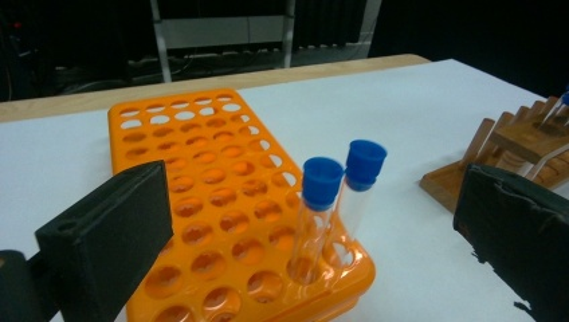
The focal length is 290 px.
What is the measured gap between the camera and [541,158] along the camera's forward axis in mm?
196

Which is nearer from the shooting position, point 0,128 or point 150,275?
point 150,275

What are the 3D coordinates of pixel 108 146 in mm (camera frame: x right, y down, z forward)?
(-182, -15, 299)

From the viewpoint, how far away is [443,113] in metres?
0.420

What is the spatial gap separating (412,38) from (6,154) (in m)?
1.388

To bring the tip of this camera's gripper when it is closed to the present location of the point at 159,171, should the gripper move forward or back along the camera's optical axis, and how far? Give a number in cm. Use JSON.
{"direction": "back", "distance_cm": 3.5}

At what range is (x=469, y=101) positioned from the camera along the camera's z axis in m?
0.460

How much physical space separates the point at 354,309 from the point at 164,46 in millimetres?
1655

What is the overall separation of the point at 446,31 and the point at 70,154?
1266 millimetres

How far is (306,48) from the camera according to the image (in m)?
2.448

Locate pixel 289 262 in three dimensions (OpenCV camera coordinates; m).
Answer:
(0.002, 0.055, 0.159)

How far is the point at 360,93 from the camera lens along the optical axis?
0.448 m

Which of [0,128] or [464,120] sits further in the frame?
[464,120]

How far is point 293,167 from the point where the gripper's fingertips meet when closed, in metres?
0.109

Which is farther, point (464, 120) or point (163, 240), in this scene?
point (464, 120)

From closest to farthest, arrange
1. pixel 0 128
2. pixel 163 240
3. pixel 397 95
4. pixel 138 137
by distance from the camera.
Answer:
pixel 163 240, pixel 138 137, pixel 0 128, pixel 397 95

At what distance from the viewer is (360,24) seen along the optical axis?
2.530m

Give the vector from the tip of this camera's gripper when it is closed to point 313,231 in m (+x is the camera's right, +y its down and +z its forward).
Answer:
(0.004, 0.025, 0.021)

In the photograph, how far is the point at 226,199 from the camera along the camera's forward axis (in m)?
0.195

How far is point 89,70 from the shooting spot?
1.594 metres

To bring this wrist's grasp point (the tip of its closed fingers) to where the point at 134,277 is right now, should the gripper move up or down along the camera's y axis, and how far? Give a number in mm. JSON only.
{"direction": "down", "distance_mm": 20}

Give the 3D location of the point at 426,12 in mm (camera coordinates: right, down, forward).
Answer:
(574, -604, 1174)

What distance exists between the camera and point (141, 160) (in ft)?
0.706

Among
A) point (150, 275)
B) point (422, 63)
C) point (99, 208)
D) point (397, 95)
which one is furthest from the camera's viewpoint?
point (422, 63)

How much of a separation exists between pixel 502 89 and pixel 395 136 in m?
0.306

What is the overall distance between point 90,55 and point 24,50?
257mm

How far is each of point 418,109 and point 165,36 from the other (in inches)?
59.63
